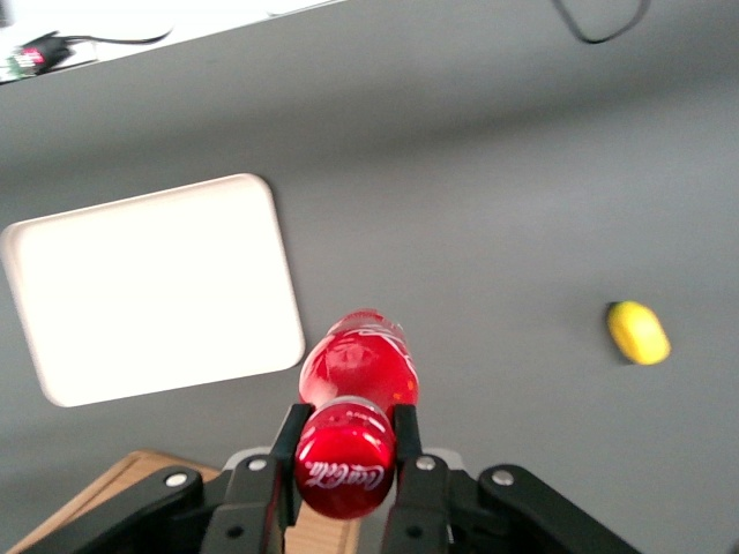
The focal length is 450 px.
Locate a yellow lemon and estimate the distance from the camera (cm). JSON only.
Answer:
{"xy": [637, 332], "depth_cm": 53.5}

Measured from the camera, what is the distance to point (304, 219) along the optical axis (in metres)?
0.576

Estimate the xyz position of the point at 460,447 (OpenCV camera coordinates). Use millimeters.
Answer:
(117, 233, 609)

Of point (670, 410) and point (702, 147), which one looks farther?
point (670, 410)

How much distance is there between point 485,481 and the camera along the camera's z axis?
10.2 cm

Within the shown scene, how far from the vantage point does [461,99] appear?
548 millimetres

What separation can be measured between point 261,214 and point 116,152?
0.207 m

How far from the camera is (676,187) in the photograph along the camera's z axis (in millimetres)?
551

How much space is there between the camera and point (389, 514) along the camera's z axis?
0.081 m

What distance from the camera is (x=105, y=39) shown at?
0.558 metres

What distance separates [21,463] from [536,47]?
90.2 centimetres

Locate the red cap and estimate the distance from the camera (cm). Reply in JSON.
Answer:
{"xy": [346, 472], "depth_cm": 11.1}

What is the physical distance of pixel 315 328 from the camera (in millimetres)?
594

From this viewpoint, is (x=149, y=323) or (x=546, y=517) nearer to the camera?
(x=546, y=517)

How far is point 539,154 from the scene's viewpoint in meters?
0.553

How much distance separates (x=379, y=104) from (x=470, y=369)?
1.191 ft

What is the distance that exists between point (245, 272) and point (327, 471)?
1.656ft

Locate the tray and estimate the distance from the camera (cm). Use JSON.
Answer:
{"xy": [157, 285], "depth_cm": 59.5}

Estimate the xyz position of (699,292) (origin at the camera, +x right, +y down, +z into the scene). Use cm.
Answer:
(41.8, 1.9, 56.8)

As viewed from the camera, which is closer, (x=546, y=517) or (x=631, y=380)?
(x=546, y=517)
